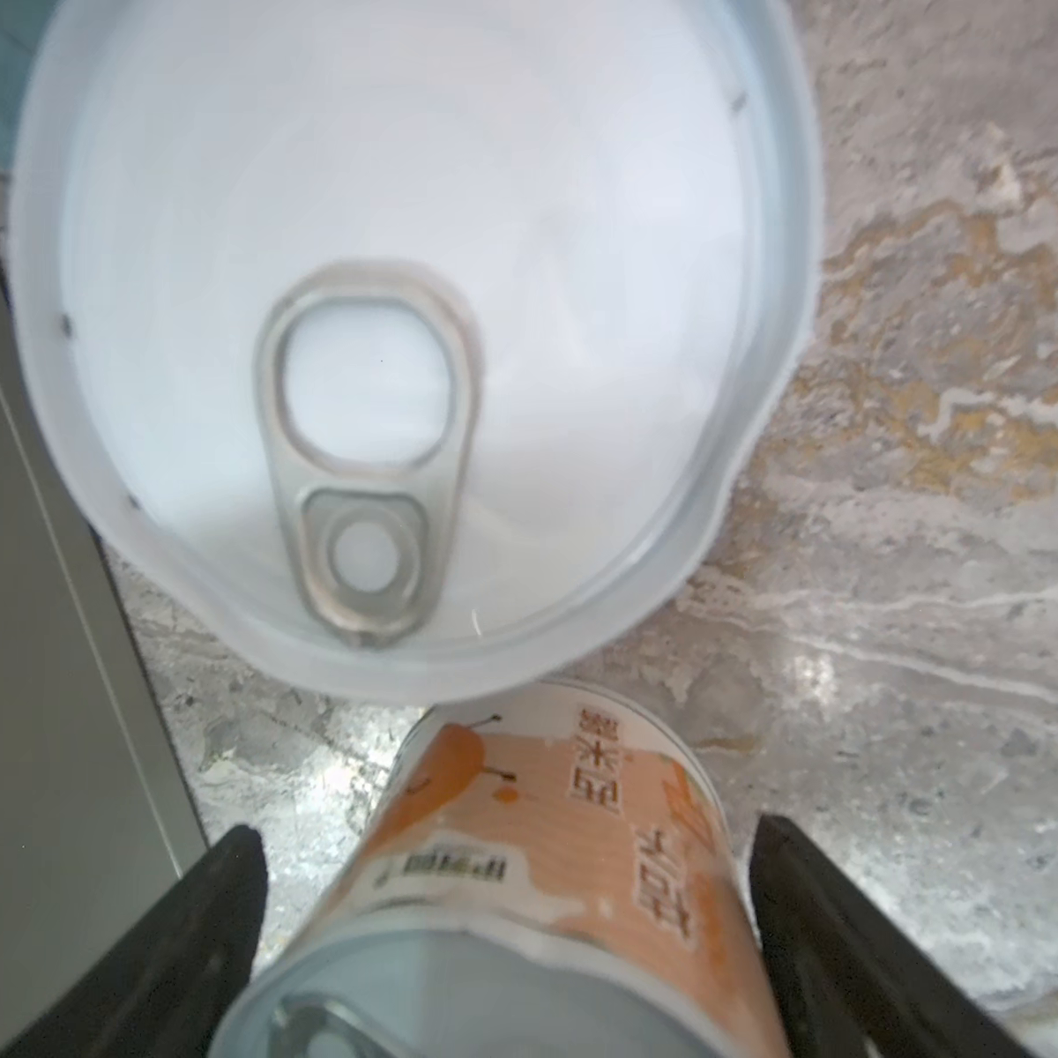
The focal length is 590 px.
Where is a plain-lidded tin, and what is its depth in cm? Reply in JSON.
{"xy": [307, 185], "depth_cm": 5.4}
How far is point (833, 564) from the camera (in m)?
0.108
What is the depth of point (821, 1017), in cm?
7.3
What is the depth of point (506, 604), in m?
0.057
